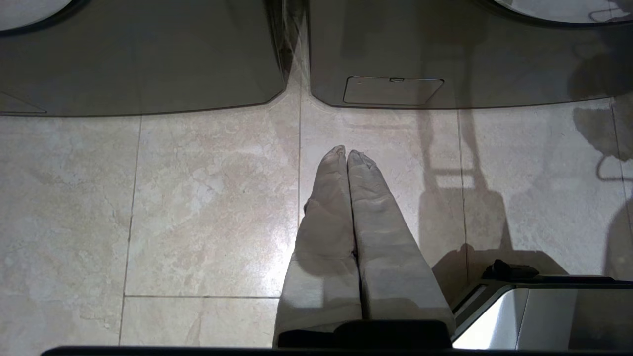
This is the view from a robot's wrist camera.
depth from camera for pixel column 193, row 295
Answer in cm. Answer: 62.5
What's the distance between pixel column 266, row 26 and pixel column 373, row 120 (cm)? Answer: 30.3
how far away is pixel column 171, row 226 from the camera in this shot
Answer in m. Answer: 0.645
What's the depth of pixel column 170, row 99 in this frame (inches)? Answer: 23.9
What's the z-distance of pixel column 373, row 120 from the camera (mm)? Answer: 681
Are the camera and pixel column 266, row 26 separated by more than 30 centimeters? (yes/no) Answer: Yes
